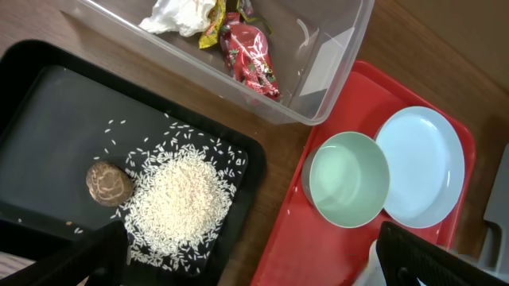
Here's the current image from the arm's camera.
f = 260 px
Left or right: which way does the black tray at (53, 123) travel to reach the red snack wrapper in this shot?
right

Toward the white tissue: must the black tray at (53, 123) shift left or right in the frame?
right

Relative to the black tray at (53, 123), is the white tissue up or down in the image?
up

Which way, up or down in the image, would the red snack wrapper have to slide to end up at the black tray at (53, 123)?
down

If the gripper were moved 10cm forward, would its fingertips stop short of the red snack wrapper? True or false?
true

